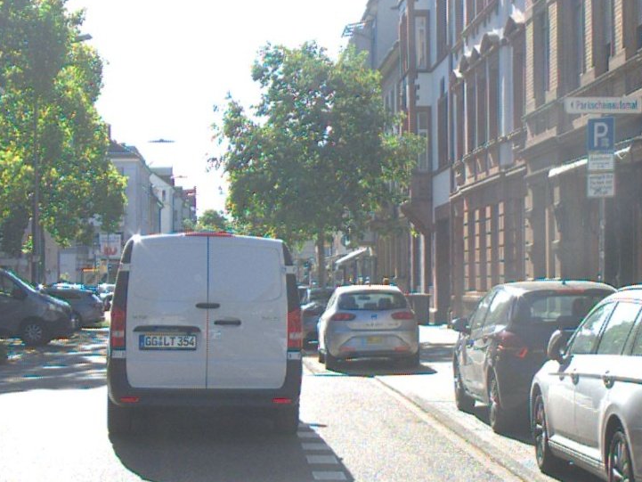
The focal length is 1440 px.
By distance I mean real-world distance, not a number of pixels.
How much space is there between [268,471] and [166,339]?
6.99 feet

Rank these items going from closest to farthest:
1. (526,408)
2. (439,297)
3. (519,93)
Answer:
(526,408)
(519,93)
(439,297)

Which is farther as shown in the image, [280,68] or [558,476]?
[280,68]

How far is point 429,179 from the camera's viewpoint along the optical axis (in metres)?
51.9

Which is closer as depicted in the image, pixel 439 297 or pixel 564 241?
pixel 564 241

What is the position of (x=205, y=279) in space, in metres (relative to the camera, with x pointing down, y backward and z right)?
(0.33, -13.15, -1.06)

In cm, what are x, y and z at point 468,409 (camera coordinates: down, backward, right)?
(188, -1689, 174)

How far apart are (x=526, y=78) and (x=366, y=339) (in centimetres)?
1192

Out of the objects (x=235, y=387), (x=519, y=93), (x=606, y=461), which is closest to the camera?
(x=606, y=461)

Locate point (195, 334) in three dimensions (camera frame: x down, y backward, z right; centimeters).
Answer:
(81, -1307, -114)

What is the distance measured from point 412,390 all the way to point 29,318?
19.8 metres

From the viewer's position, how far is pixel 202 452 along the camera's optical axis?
1260 cm

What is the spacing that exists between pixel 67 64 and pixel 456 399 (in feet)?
95.3

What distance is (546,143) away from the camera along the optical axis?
31.7m

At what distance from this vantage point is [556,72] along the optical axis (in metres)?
31.2

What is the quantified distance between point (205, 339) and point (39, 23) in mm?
29443

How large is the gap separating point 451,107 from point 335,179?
365 inches

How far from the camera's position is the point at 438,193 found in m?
50.5

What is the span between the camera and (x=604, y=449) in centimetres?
953

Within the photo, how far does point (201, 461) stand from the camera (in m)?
11.9

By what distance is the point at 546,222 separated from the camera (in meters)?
33.7

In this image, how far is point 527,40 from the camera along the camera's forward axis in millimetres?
34452
